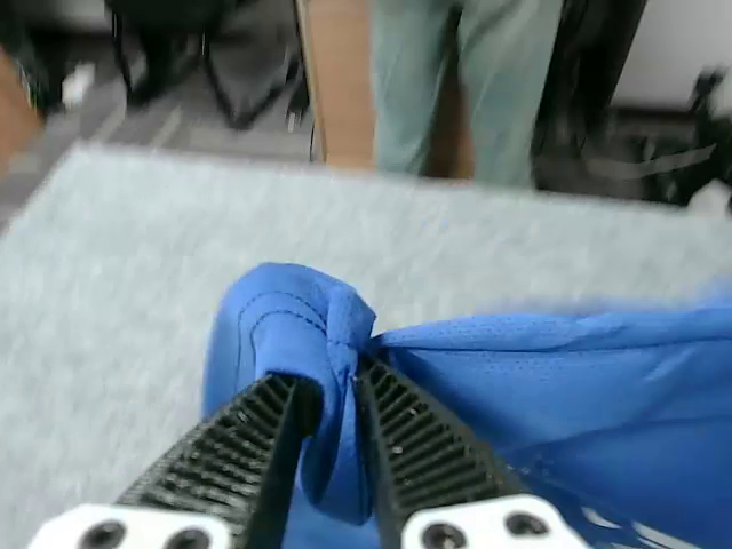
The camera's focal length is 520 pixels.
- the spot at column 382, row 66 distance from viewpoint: 38 inches
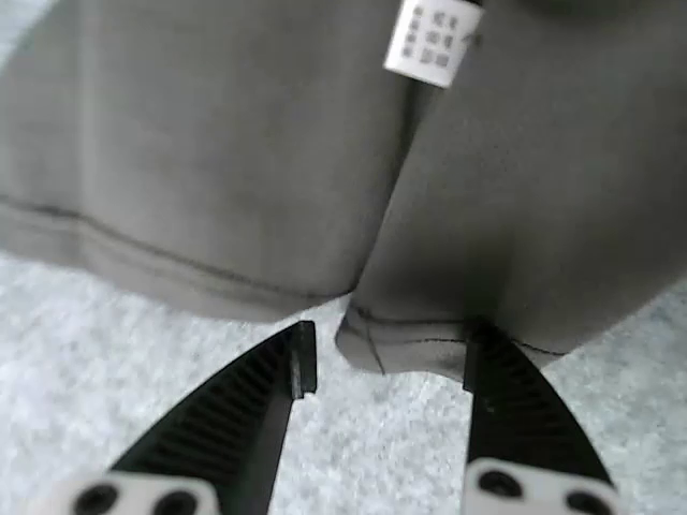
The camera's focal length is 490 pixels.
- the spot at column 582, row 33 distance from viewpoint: 4 inches
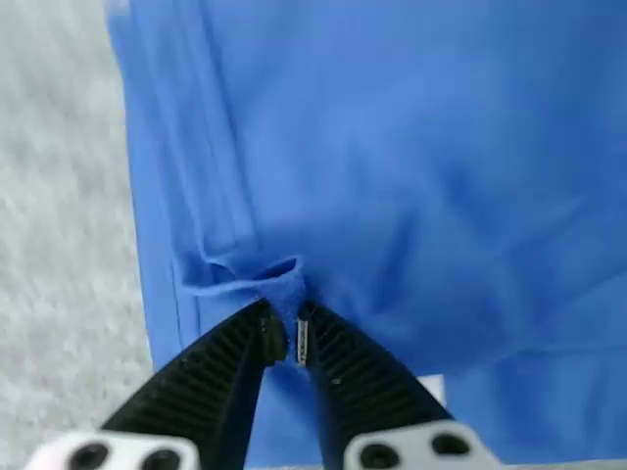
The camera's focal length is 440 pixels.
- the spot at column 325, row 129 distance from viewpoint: 5 inches
